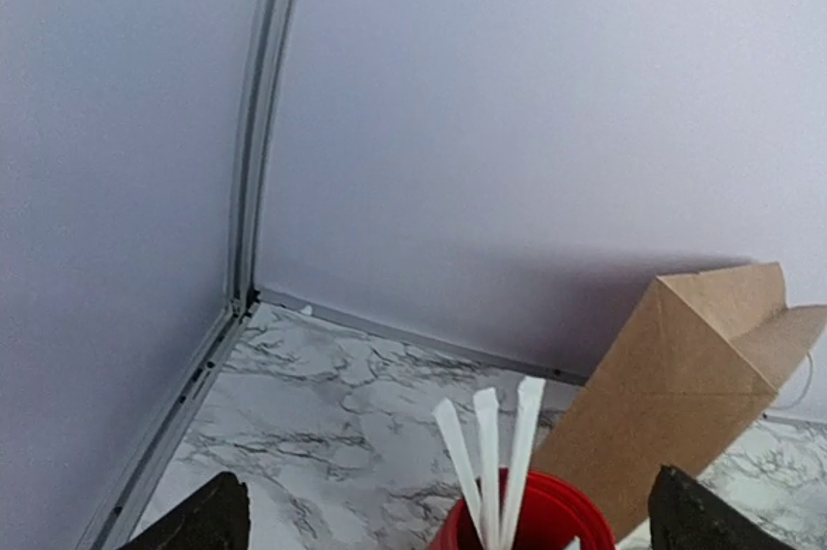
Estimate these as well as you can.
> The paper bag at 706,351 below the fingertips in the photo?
no
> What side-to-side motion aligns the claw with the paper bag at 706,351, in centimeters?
17.1 cm right
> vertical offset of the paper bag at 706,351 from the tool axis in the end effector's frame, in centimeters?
8.6 cm down
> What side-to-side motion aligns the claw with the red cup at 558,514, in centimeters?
7.5 cm right
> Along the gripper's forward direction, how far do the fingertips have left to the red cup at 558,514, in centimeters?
~12.1 cm
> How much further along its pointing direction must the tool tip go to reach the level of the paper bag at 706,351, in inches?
~6.4 in
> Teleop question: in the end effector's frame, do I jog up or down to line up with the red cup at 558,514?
down
